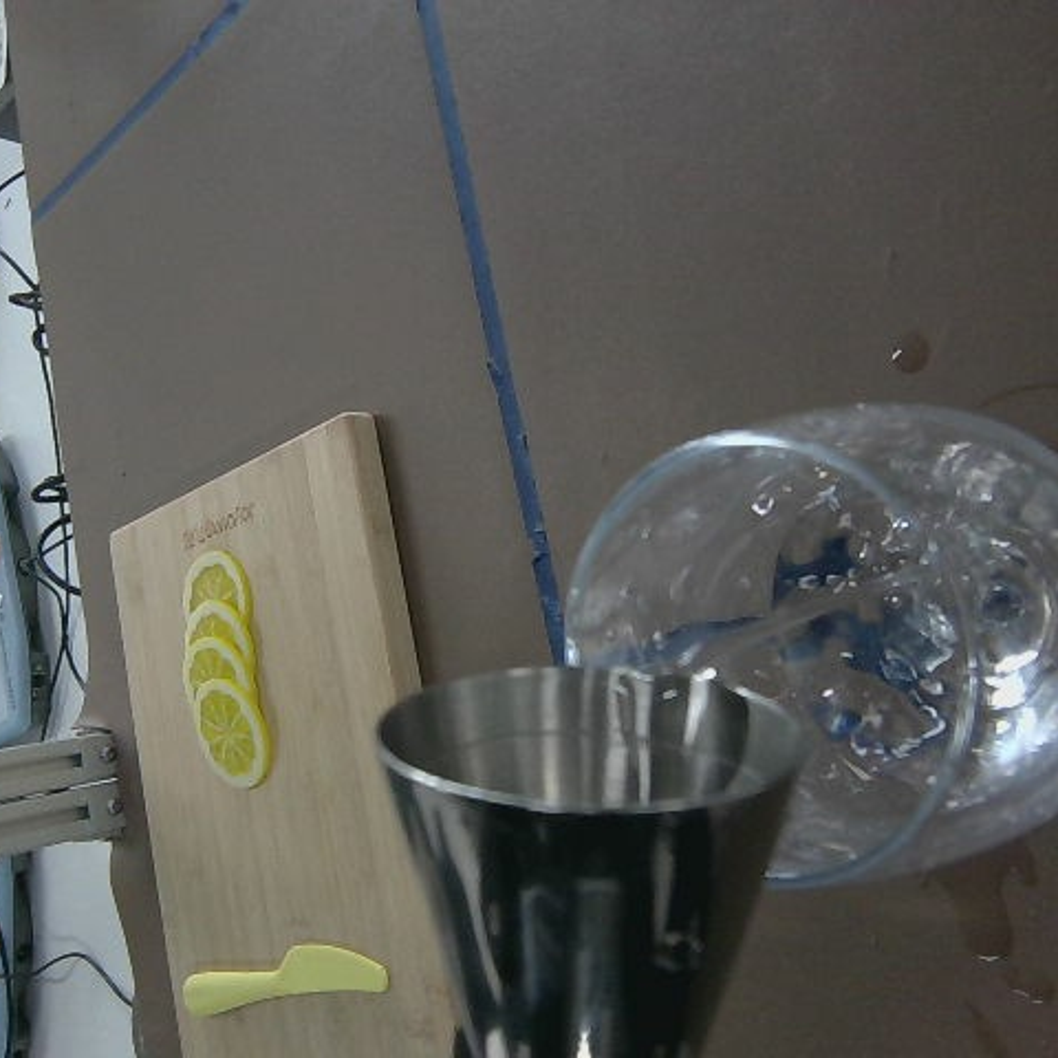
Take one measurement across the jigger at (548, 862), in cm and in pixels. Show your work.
Real size ~ 5.5 cm
Opposite edges: (417, 862), (765, 862)
Apparent size = 765 - 417 = 348 px
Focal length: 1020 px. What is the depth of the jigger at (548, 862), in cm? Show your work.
Distance = focal length * real size / apparent size = 1020 * 5.5 / 348 = 16.1 cm
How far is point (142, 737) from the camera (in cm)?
61.4
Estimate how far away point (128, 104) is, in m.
0.642
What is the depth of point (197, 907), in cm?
57.4
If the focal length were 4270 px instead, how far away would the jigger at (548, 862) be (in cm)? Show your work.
Distance = focal length * real size / apparent size = 4270 * 5.5 / 348 = 67.5 cm
